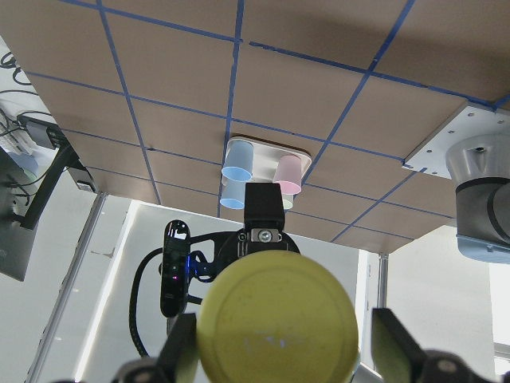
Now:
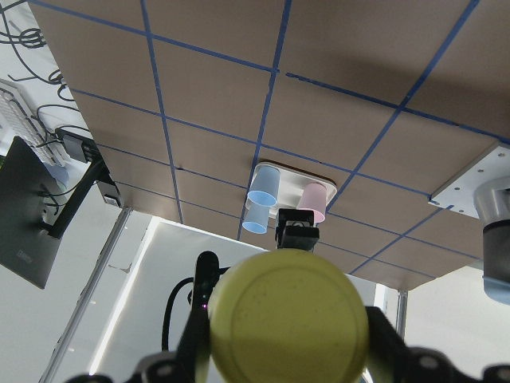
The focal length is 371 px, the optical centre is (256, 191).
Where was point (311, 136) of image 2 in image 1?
[281, 107]
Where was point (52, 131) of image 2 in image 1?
[14, 118]
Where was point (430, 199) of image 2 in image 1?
[404, 164]
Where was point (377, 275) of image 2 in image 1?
[358, 241]
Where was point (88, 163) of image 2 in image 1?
[56, 149]
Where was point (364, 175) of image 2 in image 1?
[337, 143]
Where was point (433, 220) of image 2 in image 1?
[408, 184]
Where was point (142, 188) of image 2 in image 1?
[115, 172]
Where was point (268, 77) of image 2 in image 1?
[232, 48]
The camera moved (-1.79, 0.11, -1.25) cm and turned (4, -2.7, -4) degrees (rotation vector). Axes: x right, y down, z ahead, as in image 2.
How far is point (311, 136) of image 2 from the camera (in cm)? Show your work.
In image 1: (281, 107)
Lens distortion: small
Without the rotation = (281, 107) rotated by (-4, 2.7, 4) degrees = (303, 136)
Disparity in x = 303 - 311 = -8 px, too small to triangulate
Estimated depth: about 80.7 cm
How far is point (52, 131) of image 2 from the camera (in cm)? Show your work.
In image 1: (14, 118)
Lens distortion: small
Without the rotation = (14, 118) rotated by (-4, 2.7, 4) degrees = (45, 131)
Disparity in x = 45 - 52 = -7 px, too small to triangulate
Estimated depth: about 122.1 cm
